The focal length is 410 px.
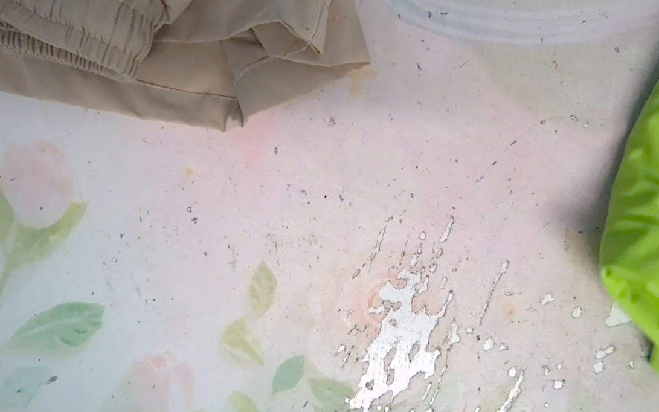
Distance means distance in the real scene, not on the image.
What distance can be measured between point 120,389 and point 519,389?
0.258 metres

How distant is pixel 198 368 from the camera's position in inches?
10.01

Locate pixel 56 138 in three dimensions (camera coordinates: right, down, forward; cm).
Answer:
(-15.5, -3.5, 24.7)

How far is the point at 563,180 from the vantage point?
0.259m

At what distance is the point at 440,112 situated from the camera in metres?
0.254

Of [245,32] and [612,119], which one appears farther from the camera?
[612,119]

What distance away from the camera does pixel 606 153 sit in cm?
26.0

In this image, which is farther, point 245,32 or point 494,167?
point 494,167

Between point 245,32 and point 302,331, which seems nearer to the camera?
point 245,32

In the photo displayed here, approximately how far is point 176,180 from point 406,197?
0.458 feet

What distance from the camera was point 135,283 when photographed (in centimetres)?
25.1

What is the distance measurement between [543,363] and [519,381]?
0.80 inches

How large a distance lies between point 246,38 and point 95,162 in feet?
0.360

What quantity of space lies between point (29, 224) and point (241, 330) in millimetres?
134

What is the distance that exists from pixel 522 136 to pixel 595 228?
78 mm

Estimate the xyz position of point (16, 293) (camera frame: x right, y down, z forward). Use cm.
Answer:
(-18.2, 4.9, 24.9)

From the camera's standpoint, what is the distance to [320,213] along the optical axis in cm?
25.4

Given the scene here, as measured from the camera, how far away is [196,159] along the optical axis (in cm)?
25.0

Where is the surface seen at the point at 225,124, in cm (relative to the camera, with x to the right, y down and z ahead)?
(-5.9, -4.2, 24.0)

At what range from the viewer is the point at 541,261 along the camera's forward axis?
0.261 meters

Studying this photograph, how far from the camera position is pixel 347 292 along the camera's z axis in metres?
0.256
